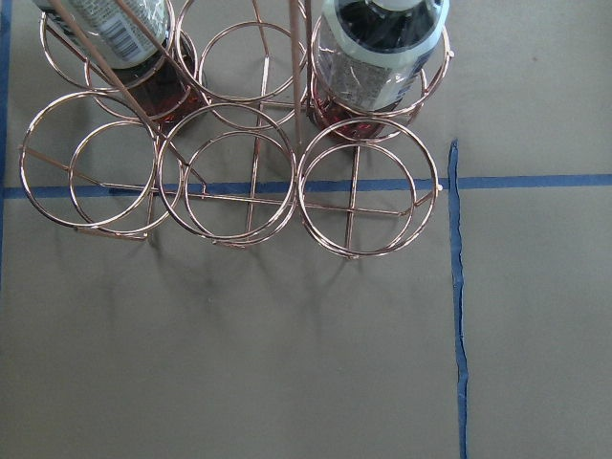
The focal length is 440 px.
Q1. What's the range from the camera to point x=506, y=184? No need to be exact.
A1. 385mm.

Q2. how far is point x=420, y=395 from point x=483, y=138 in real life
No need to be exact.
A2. 227mm.

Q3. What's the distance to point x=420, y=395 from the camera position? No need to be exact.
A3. 372mm.

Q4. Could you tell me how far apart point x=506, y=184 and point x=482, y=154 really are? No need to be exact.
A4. 33mm.

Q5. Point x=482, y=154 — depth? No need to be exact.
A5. 388mm.

